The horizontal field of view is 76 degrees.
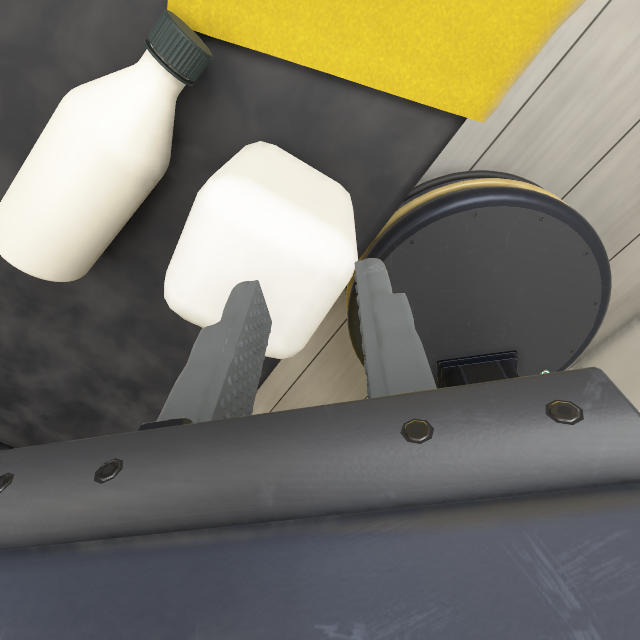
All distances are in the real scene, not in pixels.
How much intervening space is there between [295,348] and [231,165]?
0.104m

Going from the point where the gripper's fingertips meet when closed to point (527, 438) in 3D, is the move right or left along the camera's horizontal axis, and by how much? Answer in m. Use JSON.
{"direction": "right", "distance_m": 0.032}

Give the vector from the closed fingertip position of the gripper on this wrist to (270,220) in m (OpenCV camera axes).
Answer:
(-0.020, -0.036, 0.035)

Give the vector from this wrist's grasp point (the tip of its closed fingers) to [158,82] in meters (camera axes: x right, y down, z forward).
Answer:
(-0.091, -0.128, 0.081)

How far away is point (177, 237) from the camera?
0.332m

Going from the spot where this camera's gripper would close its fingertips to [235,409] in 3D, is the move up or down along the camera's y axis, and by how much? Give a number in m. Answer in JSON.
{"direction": "down", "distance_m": 0.034}

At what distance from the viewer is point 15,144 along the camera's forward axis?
298 millimetres

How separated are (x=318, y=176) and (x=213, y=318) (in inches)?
4.75

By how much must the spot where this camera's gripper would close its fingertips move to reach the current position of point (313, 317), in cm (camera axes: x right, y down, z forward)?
(0.0, 0.9, 6.2)

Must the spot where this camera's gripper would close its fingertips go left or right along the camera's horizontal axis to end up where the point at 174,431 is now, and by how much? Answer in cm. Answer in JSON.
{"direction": "left", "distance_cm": 2.2}

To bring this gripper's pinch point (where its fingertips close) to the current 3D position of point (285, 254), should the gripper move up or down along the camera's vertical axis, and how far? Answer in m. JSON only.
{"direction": "up", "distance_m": 0.021}

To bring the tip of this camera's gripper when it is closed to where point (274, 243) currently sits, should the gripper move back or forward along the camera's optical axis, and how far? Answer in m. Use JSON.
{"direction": "forward", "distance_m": 0.038}

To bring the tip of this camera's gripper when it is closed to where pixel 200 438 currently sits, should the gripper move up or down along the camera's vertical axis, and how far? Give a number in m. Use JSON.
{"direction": "down", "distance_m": 0.030}

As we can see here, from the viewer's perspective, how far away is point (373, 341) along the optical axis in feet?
0.341

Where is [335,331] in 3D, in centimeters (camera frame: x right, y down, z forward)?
(4.8, 3.6, 126.6)

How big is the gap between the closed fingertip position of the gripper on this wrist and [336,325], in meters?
1.100

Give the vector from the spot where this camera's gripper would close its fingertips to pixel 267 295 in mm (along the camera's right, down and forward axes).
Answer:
(-24, -2, 52)

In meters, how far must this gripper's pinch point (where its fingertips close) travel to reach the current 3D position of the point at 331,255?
0.049

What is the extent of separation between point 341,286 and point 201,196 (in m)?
0.081

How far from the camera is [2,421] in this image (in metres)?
0.458
